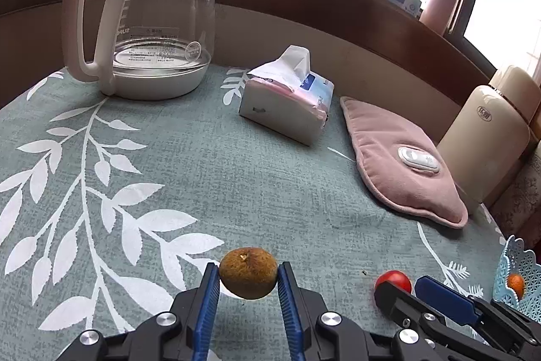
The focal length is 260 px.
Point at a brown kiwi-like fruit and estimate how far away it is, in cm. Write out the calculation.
Location: (248, 272)
Edge pixels: (219, 273), (277, 273)
Size in pixels = 277 - 219 = 58 px
True size ≈ 2.7 cm
Depth = focal length · true size / size in pixels = 260 · 2.7 / 58 = 12.1 cm
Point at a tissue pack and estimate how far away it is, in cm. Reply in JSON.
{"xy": [287, 98], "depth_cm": 25.0}
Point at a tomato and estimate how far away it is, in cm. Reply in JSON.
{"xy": [395, 279], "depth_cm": 15.2}
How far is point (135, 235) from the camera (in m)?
0.149
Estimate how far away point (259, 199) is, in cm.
19.4
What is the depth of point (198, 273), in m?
0.145
